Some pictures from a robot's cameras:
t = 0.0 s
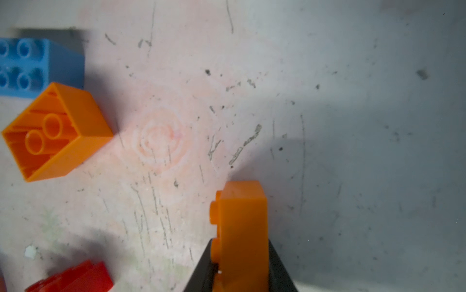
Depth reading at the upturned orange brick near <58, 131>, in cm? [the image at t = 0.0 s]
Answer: 9.7 centimetres
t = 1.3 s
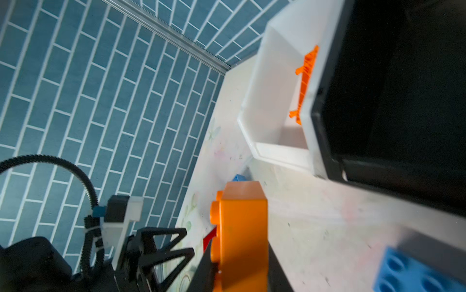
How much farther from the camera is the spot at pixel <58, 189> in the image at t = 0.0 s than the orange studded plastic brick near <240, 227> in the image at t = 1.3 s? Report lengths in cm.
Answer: 5.6 centimetres
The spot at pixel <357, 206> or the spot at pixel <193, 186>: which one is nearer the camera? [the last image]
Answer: The spot at pixel <357, 206>
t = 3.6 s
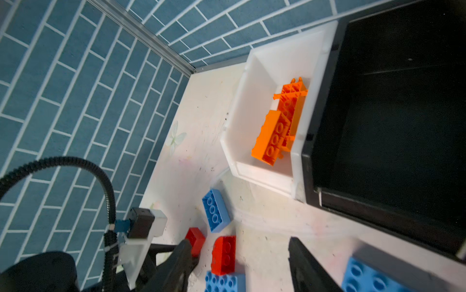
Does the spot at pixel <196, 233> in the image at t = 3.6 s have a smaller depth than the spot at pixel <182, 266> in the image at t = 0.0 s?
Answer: No
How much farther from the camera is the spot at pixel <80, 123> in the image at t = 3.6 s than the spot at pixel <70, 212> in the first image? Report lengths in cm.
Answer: 32.6 centimetres
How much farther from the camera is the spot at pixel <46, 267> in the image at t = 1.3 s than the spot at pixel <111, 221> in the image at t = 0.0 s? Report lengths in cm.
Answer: 6.0 centimetres
